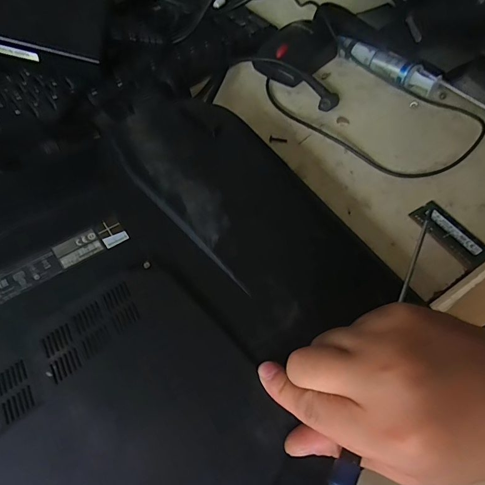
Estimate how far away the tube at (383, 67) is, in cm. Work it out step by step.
Opposite edges: (337, 42), (440, 88)
True span ≈ 12.2 cm
Span in the image = √((440 - 337)² + (88 - 42)²) = 113 px
Focal length ≈ 380 px
Distance from the camera = focal length × true span / span in the image = 380 × 12.2 / 113 = 41.0 cm
